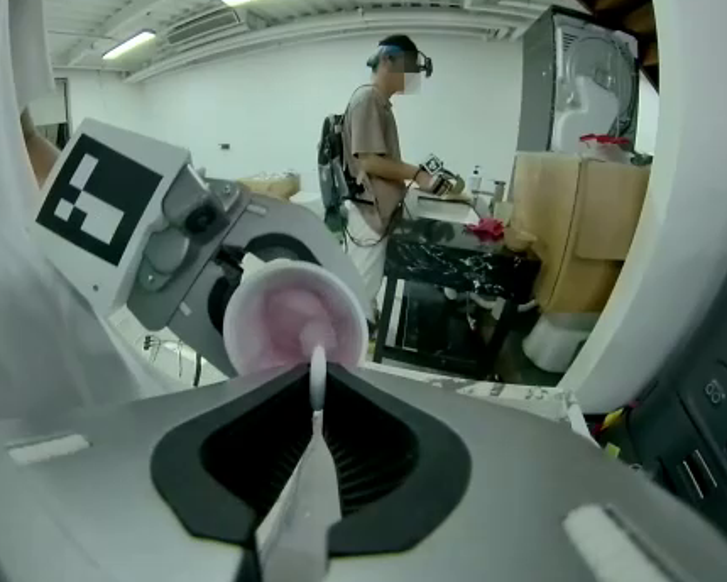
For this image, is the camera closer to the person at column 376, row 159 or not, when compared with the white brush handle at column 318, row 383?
No
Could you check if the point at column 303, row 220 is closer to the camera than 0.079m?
No
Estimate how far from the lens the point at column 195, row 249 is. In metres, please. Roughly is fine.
About 0.12m.
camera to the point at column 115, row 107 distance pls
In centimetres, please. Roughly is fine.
Its depth is about 233cm.
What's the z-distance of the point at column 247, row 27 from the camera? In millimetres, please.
That's 1786mm.
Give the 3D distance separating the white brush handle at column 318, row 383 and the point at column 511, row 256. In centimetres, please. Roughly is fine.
It comes to 82cm.
